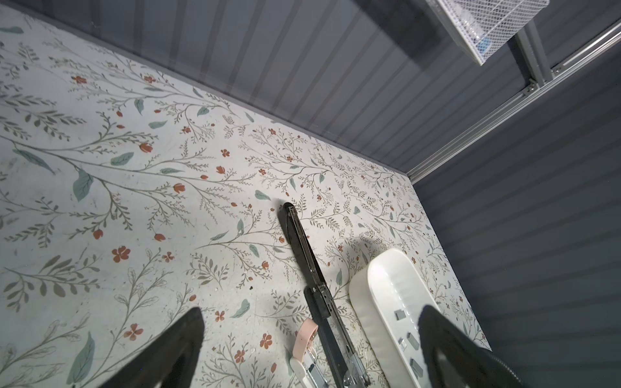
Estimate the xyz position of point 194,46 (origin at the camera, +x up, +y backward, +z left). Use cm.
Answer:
(27.2, -42.8, 22.9)

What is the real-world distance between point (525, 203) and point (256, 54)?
0.82m

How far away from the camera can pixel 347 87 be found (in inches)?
22.00

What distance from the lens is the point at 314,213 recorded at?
0.46 m

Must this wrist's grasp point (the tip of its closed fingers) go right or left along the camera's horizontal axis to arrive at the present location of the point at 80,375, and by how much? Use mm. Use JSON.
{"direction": "left", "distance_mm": 199}

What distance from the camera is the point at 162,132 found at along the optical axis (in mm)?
347

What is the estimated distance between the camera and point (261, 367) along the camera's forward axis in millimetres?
267

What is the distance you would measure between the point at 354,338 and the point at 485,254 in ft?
1.92

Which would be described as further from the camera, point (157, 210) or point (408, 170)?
point (408, 170)

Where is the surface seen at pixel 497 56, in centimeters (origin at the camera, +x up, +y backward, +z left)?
(33.3, -56.4, -48.5)

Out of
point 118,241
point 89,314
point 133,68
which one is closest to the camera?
point 89,314

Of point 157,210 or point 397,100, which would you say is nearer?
point 157,210

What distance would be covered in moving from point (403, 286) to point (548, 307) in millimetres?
445

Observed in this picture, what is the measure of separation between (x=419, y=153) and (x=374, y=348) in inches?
27.08

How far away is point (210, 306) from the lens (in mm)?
269

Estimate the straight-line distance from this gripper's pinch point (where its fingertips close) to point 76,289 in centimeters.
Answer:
25.9

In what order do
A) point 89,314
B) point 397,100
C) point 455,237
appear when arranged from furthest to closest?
point 455,237
point 397,100
point 89,314

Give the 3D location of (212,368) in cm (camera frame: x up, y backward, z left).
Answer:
(-18.0, -24.0, 10.9)

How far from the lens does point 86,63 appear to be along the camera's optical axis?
33.1 cm

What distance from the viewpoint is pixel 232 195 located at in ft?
1.20

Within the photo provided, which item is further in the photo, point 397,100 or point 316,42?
point 397,100

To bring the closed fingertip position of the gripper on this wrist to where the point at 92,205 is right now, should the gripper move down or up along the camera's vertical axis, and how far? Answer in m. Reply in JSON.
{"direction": "up", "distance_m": 0.038}

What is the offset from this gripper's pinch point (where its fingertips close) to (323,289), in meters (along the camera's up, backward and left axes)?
(-0.091, -0.252, -0.021)

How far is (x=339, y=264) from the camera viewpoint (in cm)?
42.7

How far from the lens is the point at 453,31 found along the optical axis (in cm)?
38.5

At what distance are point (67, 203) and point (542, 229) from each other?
0.98 metres

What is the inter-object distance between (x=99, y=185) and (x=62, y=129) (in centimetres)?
8.4
